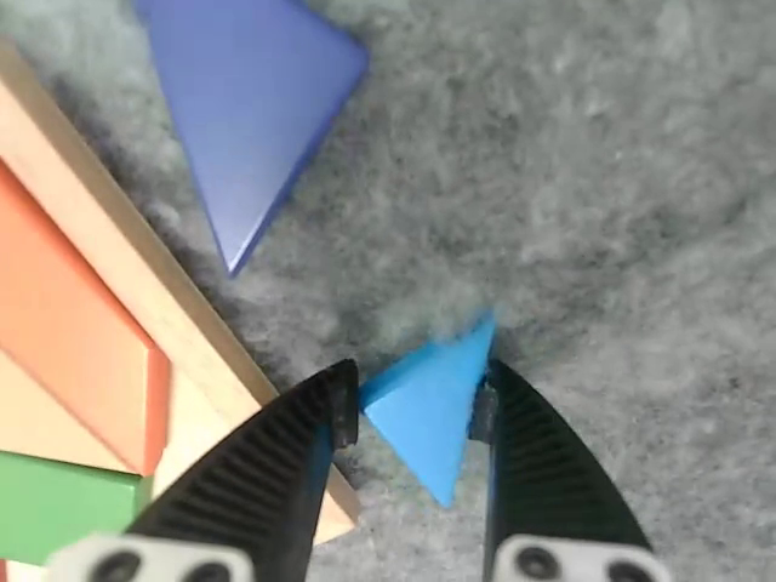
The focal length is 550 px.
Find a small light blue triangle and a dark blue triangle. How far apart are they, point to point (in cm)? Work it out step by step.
Small light blue triangle: at (431, 400), depth ≈ 11.3 cm
Dark blue triangle: at (249, 103), depth ≈ 9.0 cm
Difference across the image ≈ 6.2 cm
Depth difference = 11.3 - 9.0 = 2.3 cm
Total distance = √(difference across the image² + depth difference²) = √(6.2² + 2.3²) = 6.6 cm
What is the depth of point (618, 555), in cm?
7.3
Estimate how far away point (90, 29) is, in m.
0.097
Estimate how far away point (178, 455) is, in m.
0.132
